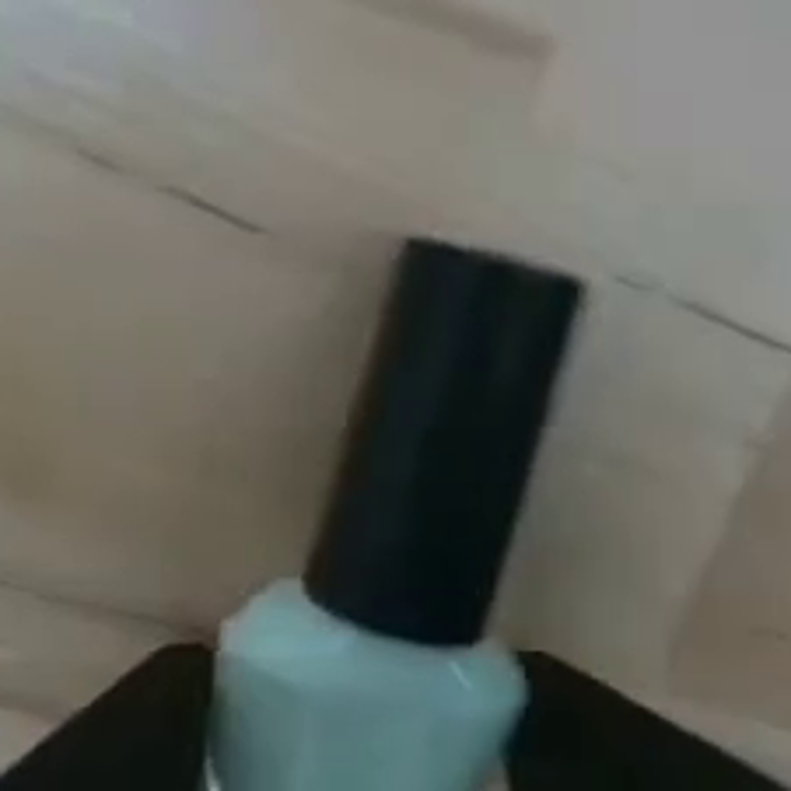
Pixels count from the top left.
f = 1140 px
Question: What would you say the width of the black cap is?
Options: 13.1 cm | 6.1 cm | 2.8 cm | 1.3 cm
Answer: 1.3 cm

Question: Depth of the black cap from the viewer?
Options: 15.4 cm | 7.8 cm | 30.4 cm | 4.0 cm
Answer: 7.8 cm

Question: How long does the black cap measure from end to end?
Options: 2.8 cm | 4.0 cm
Answer: 2.8 cm

